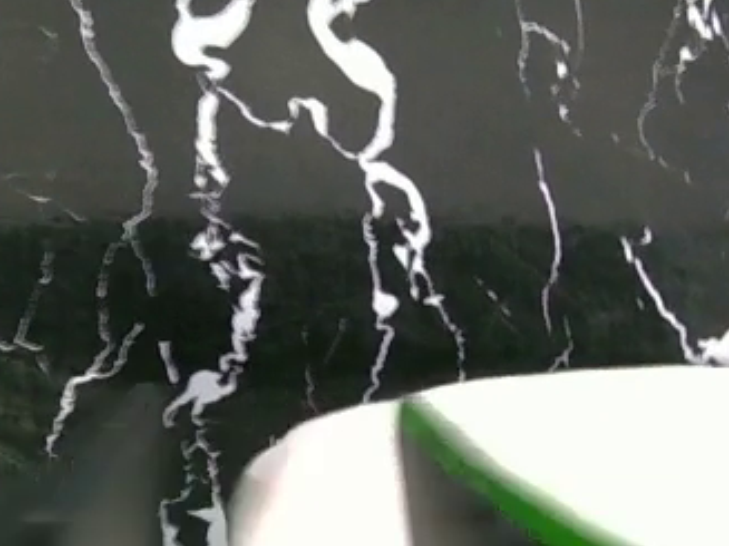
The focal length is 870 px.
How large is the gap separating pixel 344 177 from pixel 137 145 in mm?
59

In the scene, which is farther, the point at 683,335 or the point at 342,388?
the point at 683,335

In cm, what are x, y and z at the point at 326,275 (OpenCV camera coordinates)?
(-1.1, 0.1, 24.8)

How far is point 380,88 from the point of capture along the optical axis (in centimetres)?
25.9

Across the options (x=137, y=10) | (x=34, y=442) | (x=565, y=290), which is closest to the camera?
(x=34, y=442)

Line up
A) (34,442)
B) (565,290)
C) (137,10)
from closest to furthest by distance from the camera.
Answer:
(34,442), (137,10), (565,290)

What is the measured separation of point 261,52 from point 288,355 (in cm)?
8.7

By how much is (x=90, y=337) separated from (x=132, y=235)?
30mm

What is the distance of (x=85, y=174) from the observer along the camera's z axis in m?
0.232

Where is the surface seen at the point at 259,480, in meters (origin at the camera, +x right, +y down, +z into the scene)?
(-0.029, 0.057, 0.235)

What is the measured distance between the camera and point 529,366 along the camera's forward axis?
0.262m

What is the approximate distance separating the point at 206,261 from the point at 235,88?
5.1 cm

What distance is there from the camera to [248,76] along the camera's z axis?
24.8 centimetres

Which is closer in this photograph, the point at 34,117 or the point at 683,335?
the point at 34,117

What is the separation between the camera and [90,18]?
0.238 metres

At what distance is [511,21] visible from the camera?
274 millimetres

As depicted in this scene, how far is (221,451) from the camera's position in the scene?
23.4 cm

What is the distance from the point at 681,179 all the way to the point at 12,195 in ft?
0.662

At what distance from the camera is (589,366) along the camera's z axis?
10.52 inches

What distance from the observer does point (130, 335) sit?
0.757 ft

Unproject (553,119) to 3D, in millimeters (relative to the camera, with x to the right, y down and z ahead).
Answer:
(57, -47, 273)

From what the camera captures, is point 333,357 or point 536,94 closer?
point 333,357
